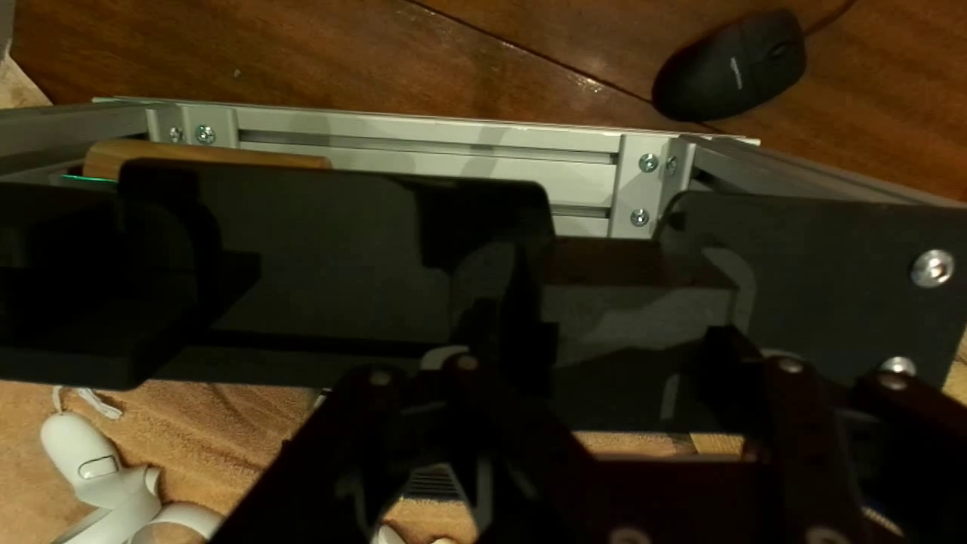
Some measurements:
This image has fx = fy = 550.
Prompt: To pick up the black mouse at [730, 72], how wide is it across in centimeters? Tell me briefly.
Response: The width of the black mouse at [730, 72] is 6.0 centimeters.

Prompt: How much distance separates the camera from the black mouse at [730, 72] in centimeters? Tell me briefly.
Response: Seen from the camera, the black mouse at [730, 72] lies at a depth of 39.1 centimeters.

